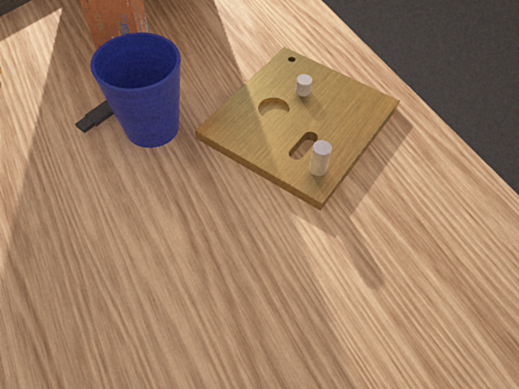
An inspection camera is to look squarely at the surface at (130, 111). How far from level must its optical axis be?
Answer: roughly 8°
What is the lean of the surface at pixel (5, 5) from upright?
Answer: roughly 0°
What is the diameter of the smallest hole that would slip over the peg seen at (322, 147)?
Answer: roughly 15 millimeters
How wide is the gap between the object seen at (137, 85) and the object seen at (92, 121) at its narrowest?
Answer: roughly 14 millimeters
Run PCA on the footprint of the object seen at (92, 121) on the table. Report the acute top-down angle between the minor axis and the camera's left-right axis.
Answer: roughly 37°
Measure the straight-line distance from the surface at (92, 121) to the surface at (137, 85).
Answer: roughly 53 millimeters
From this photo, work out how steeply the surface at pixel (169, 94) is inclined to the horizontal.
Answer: roughly 82°
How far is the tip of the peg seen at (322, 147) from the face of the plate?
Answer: roughly 28 millimeters
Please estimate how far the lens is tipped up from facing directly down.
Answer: roughly 34°
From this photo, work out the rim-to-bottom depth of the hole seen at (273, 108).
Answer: roughly 5 millimeters
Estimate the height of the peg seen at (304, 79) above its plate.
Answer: roughly 14 millimeters
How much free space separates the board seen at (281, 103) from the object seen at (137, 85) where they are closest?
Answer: roughly 17 millimeters
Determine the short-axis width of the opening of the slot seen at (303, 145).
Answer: roughly 13 millimeters
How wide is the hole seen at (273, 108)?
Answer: roughly 29 millimeters
